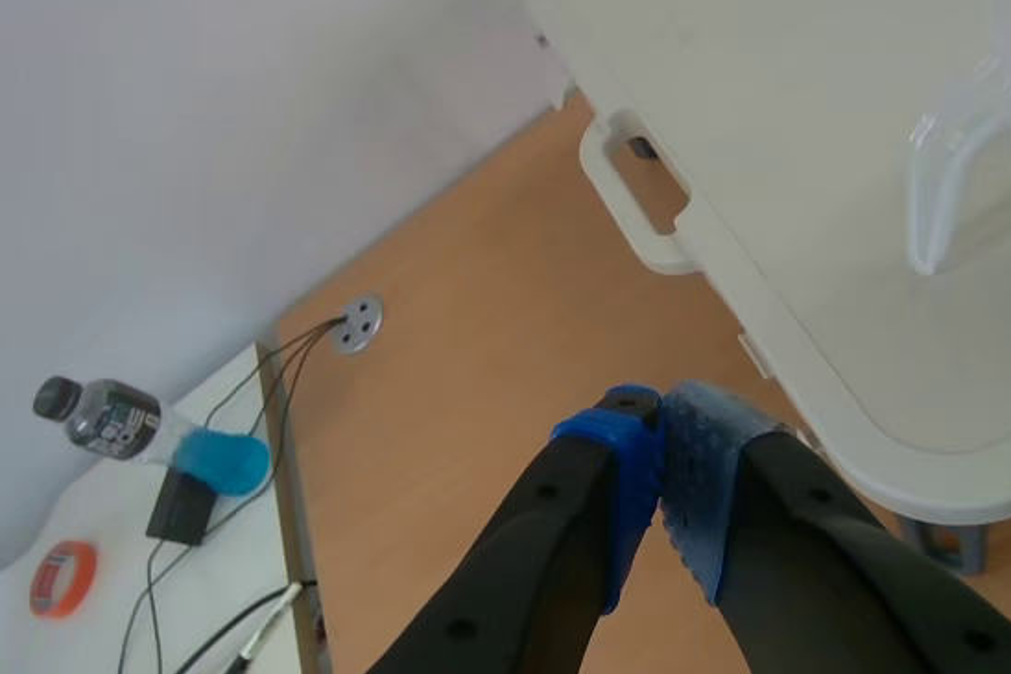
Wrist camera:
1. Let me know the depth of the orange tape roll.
33.9 in.
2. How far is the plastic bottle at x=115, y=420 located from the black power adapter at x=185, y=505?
5.9 in.
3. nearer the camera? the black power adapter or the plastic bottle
The plastic bottle.
